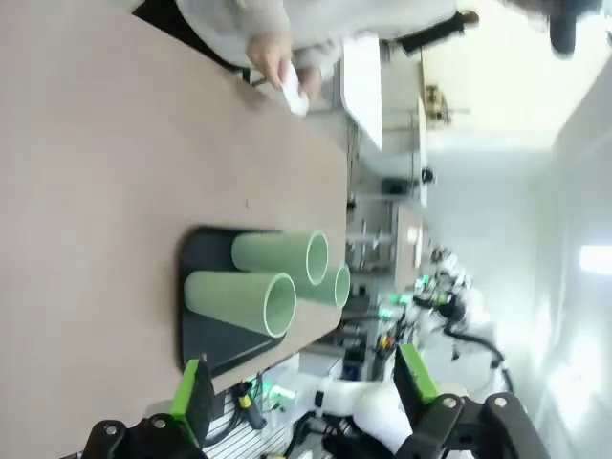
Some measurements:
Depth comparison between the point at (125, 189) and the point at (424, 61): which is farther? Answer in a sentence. I'd go with the point at (424, 61).
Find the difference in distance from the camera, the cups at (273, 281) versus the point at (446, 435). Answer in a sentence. I'd say 359 mm.
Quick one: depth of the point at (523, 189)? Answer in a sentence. I'd say 4202 mm.
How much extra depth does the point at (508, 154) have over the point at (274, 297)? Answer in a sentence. I'd say 3016 mm.
